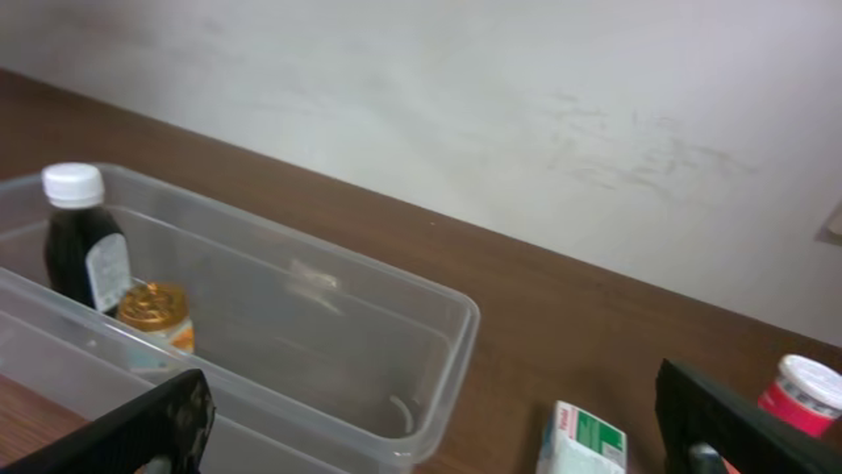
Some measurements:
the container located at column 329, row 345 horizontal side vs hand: left
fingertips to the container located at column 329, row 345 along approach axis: 19cm
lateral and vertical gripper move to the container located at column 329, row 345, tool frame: left: 7cm and down: 14cm
